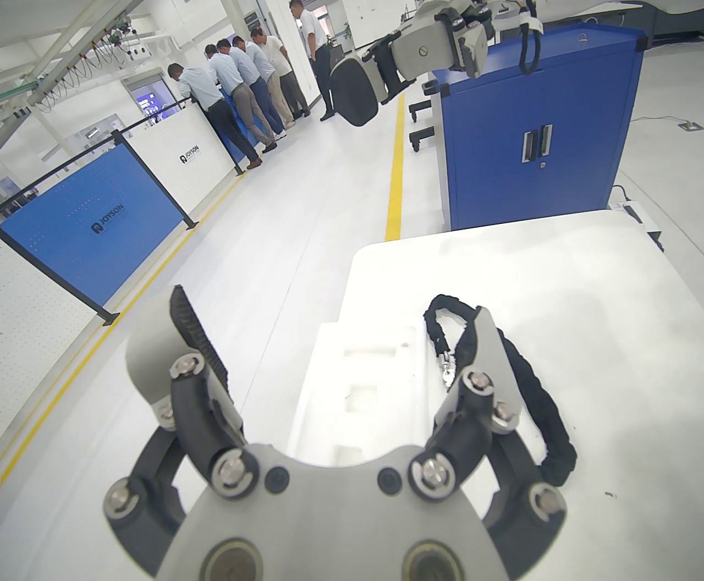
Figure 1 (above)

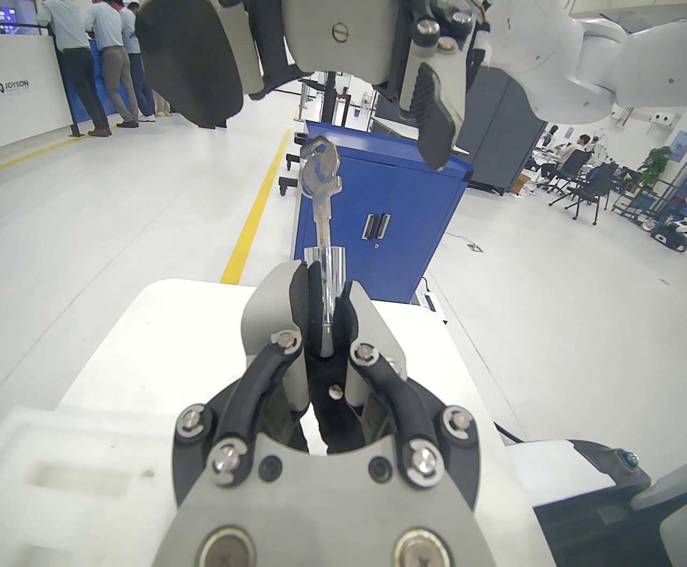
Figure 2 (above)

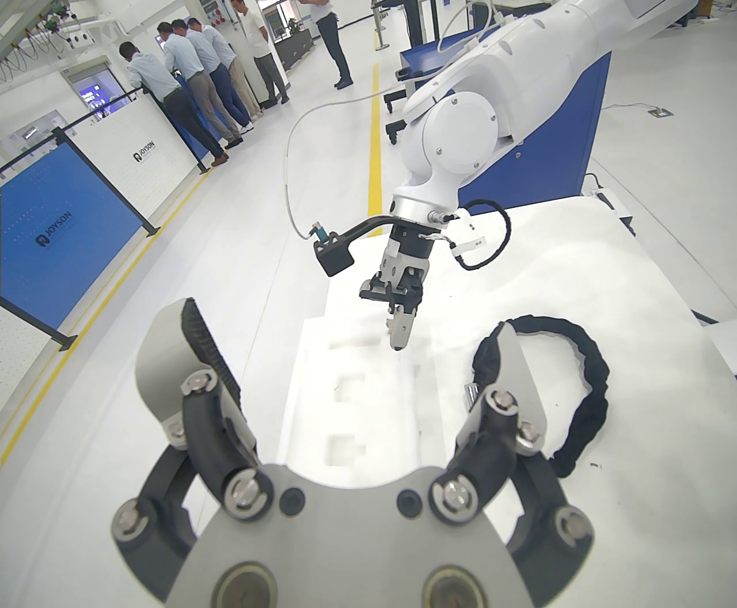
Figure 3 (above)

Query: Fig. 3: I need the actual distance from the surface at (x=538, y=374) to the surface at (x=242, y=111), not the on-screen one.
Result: 551.3 cm.
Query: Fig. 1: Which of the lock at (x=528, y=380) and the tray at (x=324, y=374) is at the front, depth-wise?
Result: The lock.
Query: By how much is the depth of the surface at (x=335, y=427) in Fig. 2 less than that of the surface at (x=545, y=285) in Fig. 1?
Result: 34.6 cm.
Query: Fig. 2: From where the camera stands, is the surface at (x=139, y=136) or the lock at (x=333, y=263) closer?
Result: The lock at (x=333, y=263).
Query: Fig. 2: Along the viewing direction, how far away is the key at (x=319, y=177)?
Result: 11.5 cm.
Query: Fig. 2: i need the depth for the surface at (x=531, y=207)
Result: 379.6 cm.
